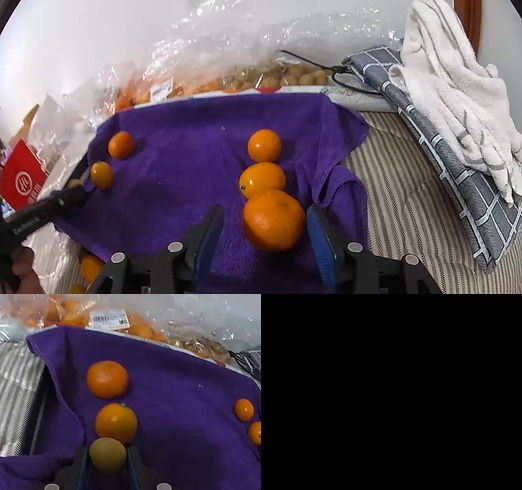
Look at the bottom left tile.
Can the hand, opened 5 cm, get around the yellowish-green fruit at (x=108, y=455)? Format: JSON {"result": true}
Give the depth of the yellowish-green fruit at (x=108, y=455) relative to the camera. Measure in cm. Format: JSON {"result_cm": 10.8}
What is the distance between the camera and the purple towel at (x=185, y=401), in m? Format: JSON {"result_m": 0.222}
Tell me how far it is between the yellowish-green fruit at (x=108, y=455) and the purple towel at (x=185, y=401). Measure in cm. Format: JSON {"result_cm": 15.2}
